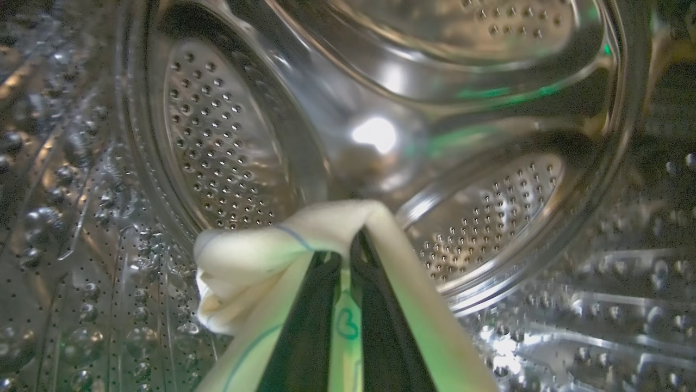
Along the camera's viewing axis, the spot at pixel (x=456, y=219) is 0.30 m out.
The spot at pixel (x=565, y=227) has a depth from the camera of 0.29 m.
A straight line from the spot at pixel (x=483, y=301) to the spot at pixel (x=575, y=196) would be 0.16 m long.
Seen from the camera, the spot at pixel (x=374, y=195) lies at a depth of 0.30 m.
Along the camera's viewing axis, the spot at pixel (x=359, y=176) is 0.30 m out.
